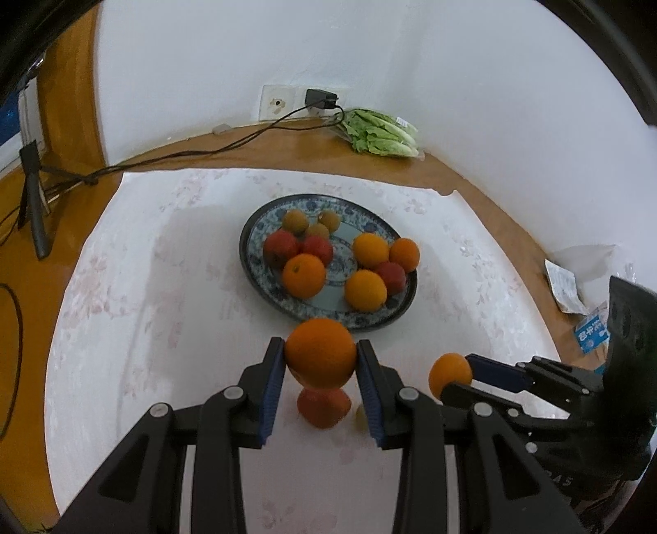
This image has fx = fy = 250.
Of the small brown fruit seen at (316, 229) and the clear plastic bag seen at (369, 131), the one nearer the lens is the small brown fruit.
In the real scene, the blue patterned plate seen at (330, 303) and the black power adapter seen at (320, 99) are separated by forty-nine centimetres, point to point.
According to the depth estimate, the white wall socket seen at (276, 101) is forty-five centimetres from the camera.
